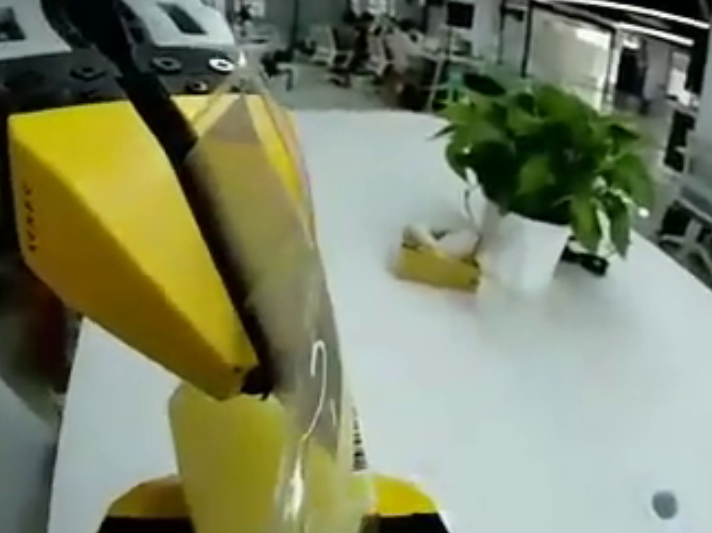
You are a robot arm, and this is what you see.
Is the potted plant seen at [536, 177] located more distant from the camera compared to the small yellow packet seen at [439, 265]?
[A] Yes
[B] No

[B] No

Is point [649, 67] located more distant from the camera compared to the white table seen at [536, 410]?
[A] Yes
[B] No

[A] Yes

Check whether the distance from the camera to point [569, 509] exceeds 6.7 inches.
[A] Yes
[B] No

[A] Yes

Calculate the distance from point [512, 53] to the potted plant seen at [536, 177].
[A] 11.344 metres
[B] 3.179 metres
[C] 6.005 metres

[C] 6.005 metres

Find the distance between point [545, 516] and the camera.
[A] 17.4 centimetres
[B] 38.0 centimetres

[B] 38.0 centimetres

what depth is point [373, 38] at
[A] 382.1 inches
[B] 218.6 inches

[B] 218.6 inches

